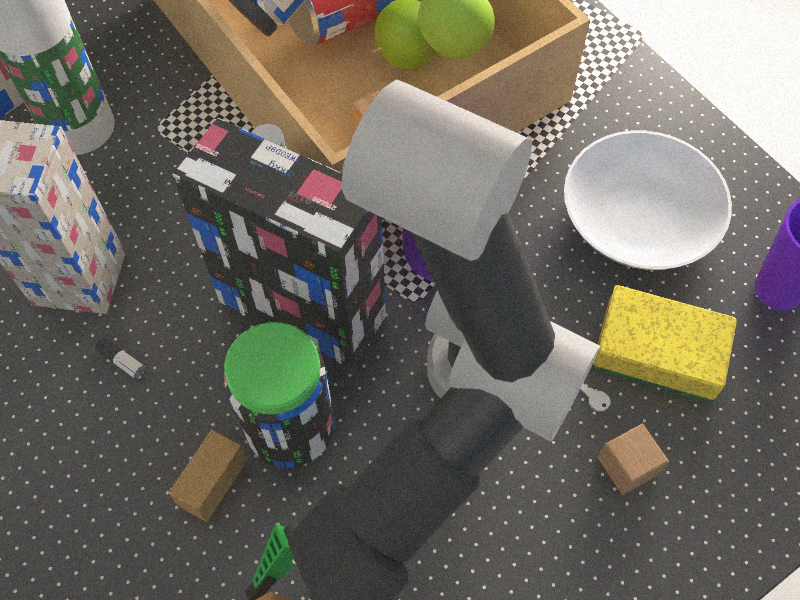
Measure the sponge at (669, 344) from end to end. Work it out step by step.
Actual span ≈ 11.4 cm
Edge pixels: (602, 326), (728, 361)
Span in pixels = √((728 − 602)² + (361 − 326)²) = 131 px
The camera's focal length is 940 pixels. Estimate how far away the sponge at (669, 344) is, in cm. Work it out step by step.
Depth = focal length × actual span ÷ span in pixels = 940 × 11.4 ÷ 131 = 81.8 cm
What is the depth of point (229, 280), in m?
0.846
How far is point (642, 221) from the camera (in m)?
0.945
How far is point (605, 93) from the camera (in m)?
1.028
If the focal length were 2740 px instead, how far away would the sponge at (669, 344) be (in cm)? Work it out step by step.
Depth = focal length × actual span ÷ span in pixels = 2740 × 11.4 ÷ 131 = 238.4 cm
